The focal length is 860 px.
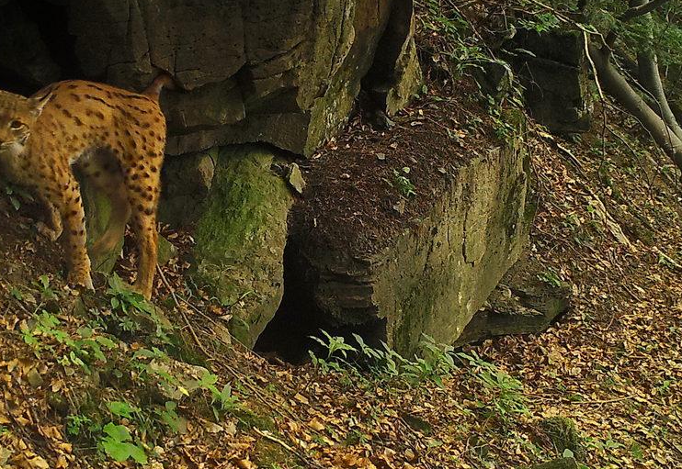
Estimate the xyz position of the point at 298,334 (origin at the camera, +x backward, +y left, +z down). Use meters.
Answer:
(-7.66, 0.38, 0.89)

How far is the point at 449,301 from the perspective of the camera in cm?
860

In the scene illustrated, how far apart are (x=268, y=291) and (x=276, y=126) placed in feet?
4.91

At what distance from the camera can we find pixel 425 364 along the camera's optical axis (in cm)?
739

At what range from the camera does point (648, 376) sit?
32.0ft

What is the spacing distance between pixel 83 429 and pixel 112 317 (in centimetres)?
112

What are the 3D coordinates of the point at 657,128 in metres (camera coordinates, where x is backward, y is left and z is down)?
(-13.34, -4.92, -1.66)

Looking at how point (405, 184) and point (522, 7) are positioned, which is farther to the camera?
point (522, 7)

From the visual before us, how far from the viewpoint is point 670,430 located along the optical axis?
8.88 metres

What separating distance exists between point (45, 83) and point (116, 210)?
3.60 ft

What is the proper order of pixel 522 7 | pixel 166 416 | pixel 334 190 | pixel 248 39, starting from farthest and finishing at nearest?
pixel 522 7 > pixel 334 190 > pixel 248 39 > pixel 166 416

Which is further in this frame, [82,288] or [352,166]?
[352,166]

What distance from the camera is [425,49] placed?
9.65 metres

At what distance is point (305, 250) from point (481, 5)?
4.94 meters

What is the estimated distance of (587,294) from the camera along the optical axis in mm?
10625

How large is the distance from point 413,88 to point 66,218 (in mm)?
4609

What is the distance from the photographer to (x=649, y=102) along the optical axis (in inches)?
545

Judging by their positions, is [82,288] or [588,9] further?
[588,9]

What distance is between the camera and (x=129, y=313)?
231 inches

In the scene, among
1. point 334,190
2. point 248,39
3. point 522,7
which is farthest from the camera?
point 522,7

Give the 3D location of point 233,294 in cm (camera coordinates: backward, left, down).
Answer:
(-691, 87, 48)

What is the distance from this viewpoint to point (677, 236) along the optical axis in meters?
12.9

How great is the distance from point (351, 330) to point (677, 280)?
6.23m
